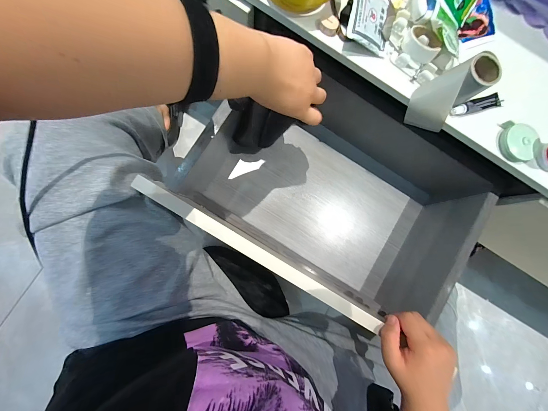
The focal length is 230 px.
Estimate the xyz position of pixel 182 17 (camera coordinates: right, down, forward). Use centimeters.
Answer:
(-5.9, -12.1, 15.1)

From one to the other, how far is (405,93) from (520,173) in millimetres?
203

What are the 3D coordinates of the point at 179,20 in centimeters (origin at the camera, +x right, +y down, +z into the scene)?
(-6.1, -11.9, 15.0)

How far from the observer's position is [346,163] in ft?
1.69

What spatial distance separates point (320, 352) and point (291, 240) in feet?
0.67

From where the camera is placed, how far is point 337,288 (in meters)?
0.44

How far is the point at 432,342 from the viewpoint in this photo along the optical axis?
27.9 cm

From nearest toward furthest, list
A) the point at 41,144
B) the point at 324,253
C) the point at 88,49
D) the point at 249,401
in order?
the point at 88,49, the point at 249,401, the point at 41,144, the point at 324,253

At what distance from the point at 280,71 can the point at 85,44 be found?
0.528 ft

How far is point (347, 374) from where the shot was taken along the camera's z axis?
0.39 meters

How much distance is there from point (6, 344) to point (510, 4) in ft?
4.18

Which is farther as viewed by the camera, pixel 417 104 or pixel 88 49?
pixel 417 104

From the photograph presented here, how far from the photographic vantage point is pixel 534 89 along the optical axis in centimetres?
36.7

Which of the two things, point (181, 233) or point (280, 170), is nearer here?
point (181, 233)

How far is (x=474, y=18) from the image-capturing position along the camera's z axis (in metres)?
0.33

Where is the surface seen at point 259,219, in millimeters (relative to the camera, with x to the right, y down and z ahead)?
(-30, 30, 484)

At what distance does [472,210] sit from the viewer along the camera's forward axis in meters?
0.40

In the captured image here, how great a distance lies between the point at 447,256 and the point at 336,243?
190 mm

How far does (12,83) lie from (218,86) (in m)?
0.12

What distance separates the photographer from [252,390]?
166mm

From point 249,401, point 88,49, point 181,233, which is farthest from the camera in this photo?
point 181,233

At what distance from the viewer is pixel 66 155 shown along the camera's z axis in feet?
0.92

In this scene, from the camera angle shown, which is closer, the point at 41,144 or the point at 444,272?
the point at 41,144
